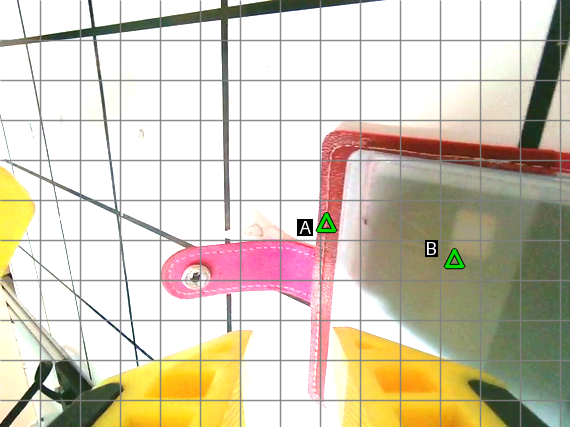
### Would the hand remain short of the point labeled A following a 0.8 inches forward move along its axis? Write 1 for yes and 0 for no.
1

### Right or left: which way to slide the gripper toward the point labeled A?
Right.

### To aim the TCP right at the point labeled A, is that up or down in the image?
Up.

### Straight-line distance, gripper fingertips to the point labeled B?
About 1.9 inches.

